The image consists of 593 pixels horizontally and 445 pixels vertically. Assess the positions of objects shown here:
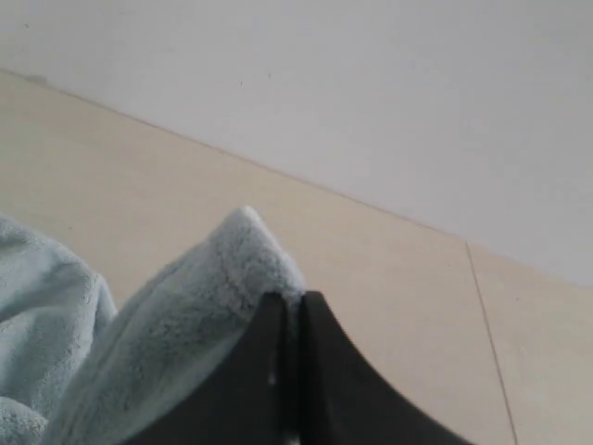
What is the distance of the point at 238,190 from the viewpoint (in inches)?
21.04

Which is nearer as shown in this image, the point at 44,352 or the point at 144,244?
the point at 44,352

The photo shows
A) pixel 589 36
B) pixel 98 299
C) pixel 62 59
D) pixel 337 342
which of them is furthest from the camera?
pixel 62 59

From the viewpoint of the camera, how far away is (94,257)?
0.410 metres

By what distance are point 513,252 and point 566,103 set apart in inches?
9.84

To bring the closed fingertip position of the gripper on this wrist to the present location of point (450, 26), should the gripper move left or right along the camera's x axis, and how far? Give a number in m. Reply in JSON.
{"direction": "right", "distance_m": 0.146}

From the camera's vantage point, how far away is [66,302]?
35.6 cm

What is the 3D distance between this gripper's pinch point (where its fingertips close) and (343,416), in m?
0.055

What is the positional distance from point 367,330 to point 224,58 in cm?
32.0

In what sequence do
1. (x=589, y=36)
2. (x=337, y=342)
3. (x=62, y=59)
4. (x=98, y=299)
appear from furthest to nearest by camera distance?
(x=62, y=59), (x=589, y=36), (x=98, y=299), (x=337, y=342)

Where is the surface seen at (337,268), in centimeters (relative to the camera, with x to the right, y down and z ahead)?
(4.8, 7.3, 51.7)

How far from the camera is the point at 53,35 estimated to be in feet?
1.569

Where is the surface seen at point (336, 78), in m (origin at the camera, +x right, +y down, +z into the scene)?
(0.044, -0.132, 0.482)

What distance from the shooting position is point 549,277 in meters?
0.670

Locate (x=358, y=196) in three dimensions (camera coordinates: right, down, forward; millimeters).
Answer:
(83, -10, 605)

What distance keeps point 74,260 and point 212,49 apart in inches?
9.64

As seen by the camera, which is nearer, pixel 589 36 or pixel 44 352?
pixel 44 352

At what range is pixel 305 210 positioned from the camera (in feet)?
1.830

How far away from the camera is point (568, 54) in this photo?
1.443ft

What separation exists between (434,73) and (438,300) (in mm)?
262

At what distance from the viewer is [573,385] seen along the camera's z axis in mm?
545

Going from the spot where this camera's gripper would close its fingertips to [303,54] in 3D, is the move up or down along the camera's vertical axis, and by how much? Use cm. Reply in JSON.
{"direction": "up", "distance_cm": 18.4}

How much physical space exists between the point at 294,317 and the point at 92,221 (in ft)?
1.243

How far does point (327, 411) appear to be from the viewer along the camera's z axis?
6.7 centimetres

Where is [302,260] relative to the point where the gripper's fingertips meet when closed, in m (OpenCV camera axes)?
(0.009, 0.031, 0.383)

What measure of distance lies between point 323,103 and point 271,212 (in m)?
0.138

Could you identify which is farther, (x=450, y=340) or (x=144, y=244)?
(x=450, y=340)
